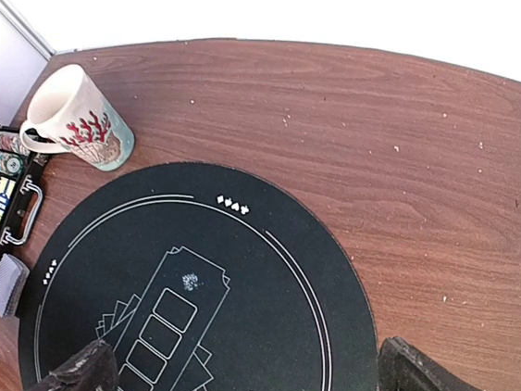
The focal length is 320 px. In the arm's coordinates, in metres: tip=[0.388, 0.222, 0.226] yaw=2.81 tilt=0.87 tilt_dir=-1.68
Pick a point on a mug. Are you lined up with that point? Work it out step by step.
Mug: pixel (69, 113)
Going straight down, the gripper lands at: (303, 339)
Offset right in the image ≈ -0.221 m
Offset up in the image ≈ 0.226 m
Image right, in the arm's axes = (cos(yaw), sin(yaw)) = (cos(2.81), sin(2.81)) = (-0.946, 0.326)
Image up, in the arm's axes = (-sin(yaw), cos(yaw)) = (-0.326, -0.946)
Move = offset right * image right + offset up * image up = -0.221 * (-0.946, 0.326) + 0.226 * (-0.326, -0.946) = (0.135, -0.286) m
Goal = tip + move = (0.388, 0.222) + (0.135, -0.286) = (0.523, -0.064) m
Length of the move = sqrt(0.135^2 + (-0.286)^2) = 0.316 m
Lined up (within 0.02 m)? 0.316 >= 0.02, so no
